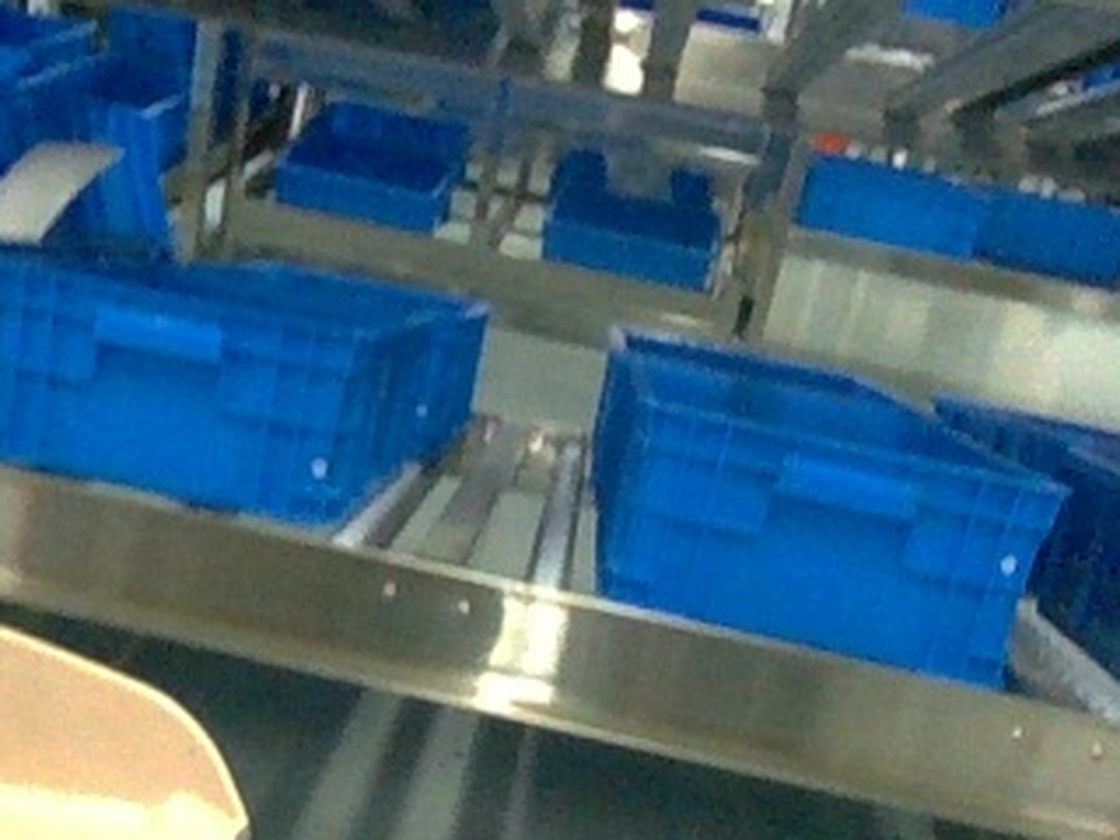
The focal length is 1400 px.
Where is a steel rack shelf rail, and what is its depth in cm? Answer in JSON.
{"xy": [425, 635], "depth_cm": 103.2}
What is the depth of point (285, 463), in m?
1.12
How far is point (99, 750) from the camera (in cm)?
33.6
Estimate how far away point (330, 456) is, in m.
1.11
